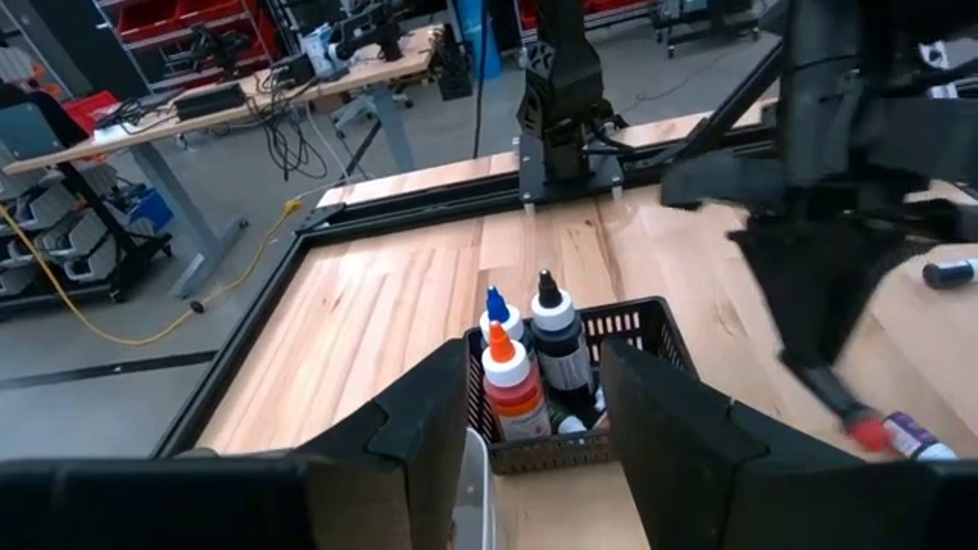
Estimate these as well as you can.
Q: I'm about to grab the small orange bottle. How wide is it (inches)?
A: Close to 1.3 inches.
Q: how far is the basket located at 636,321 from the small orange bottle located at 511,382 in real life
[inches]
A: ~5.0 inches
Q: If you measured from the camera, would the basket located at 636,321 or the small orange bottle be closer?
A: The small orange bottle, I think.
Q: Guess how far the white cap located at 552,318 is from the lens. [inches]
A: Roughly 12.4 inches from the viewpoint.
